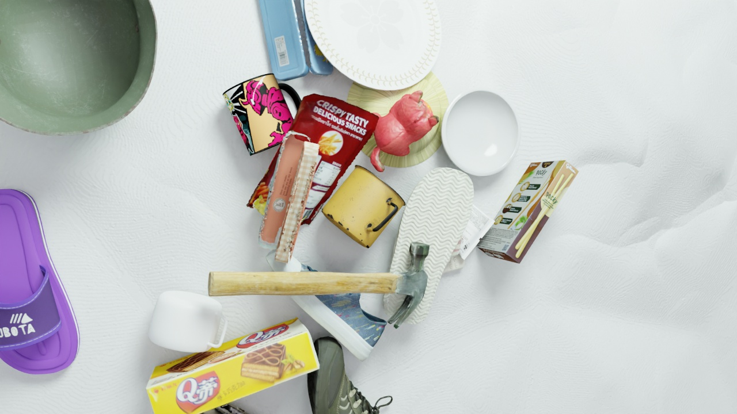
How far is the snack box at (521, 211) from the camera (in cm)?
90.6
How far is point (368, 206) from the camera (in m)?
0.770
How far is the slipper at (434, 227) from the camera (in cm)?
86.6
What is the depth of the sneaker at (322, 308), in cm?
82.7
